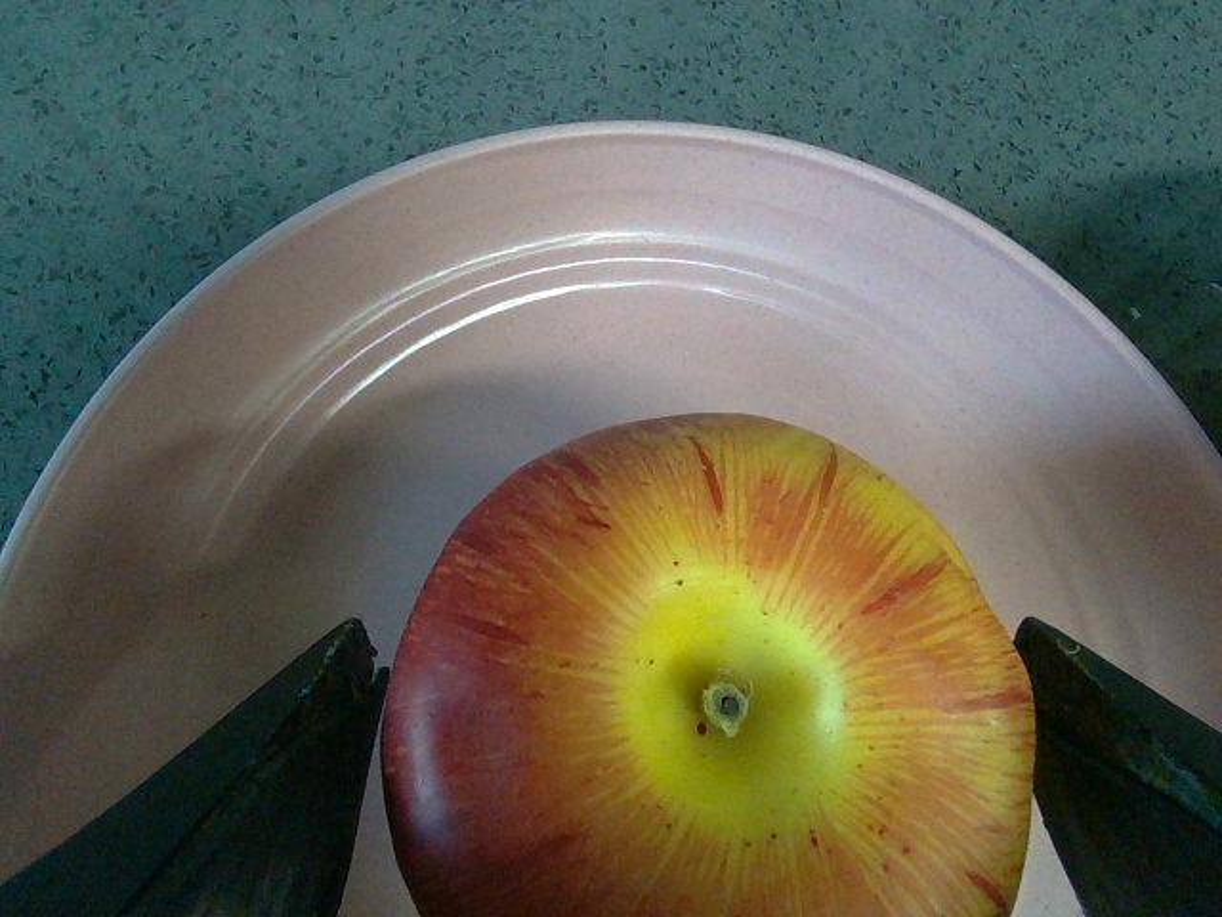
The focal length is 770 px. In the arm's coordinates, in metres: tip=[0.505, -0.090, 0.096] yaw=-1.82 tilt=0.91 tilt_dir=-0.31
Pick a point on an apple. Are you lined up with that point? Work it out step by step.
Apple: at (707, 677)
Where the gripper would land if it went straight down: (677, 629)
Error right in the picture ≈ -0.003 m
Error up in the picture ≈ -0.010 m
Picture right, in the arm's axes = (cos(yaw), sin(yaw)) = (cos(-1.82), sin(-1.82)) = (-0.247, -0.969)
Picture up, in the arm's axes = (-sin(yaw), cos(yaw)) = (0.969, -0.247)
Move = error right × picture right + error up × picture up = -0.003 × (-0.247, -0.969) + (-0.010) × (0.969, -0.247) = (-0.009, 0.005) m
Target = tip + move = (0.505, -0.090) + (-0.009, 0.005) = (0.496, -0.085) m
Length of the move = √((-0.009)² + 0.005²) = 0.010 m
Lined up (within 0.02 m)? 0.010 < 0.02, so yes
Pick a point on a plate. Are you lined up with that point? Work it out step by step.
Plate: at (503, 297)
Where the gripper would land if it went straight down: (677, 629)
Error right in the picture ≈ -0.028 m
Error up in the picture ≈ 0.065 m
Picture right, in the arm's axes = (cos(yaw), sin(yaw)) = (cos(-1.82), sin(-1.82)) = (-0.247, -0.969)
Picture up, in the arm's axes = (-sin(yaw), cos(yaw)) = (0.969, -0.247)
Move = error right × picture right + error up × picture up = -0.028 × (-0.247, -0.969) + 0.065 × (0.969, -0.247) = (0.070, 0.011) m
Target = tip + move = (0.505, -0.090) + (0.070, 0.011) = (0.575, -0.079) m
Length of the move = √(0.070² + 0.011²) = 0.071 m
Lined up (within 0.02 m)? 0.071 ≥ 0.02, so no
